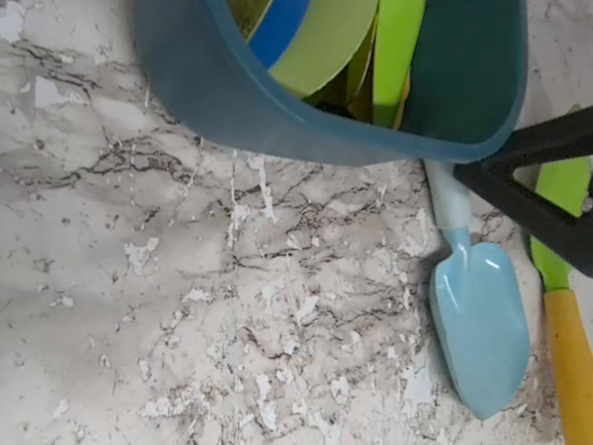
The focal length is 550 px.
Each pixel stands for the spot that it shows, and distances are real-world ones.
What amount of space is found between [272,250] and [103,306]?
82 millimetres

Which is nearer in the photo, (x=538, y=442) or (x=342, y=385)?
(x=342, y=385)

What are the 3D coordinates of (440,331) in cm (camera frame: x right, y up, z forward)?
(7.3, -5.5, 29.9)

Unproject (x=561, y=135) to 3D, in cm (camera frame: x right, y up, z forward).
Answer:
(10.3, 3.1, 24.5)

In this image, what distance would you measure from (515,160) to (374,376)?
0.365 feet

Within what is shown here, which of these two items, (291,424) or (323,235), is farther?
(323,235)

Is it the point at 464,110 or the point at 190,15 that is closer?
the point at 190,15

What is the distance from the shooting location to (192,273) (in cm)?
21.2

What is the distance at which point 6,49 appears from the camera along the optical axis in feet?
0.573

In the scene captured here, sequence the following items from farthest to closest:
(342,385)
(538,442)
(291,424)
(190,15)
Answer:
(538,442)
(342,385)
(291,424)
(190,15)

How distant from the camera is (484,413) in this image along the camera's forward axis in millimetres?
314

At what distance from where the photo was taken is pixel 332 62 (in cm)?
19.9

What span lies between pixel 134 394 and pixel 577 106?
376 mm

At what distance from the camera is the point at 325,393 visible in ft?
0.825

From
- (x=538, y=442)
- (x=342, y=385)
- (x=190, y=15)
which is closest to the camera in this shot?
(x=190, y=15)

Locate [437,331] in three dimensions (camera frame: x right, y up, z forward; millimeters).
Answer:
(74, -57, 309)

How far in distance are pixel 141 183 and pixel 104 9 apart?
6.1 centimetres

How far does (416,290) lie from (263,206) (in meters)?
0.108

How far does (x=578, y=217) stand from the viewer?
0.235 metres

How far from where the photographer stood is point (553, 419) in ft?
1.260

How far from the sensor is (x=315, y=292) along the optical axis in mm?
255

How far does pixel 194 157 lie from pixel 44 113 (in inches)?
2.37

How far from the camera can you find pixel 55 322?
0.569 feet
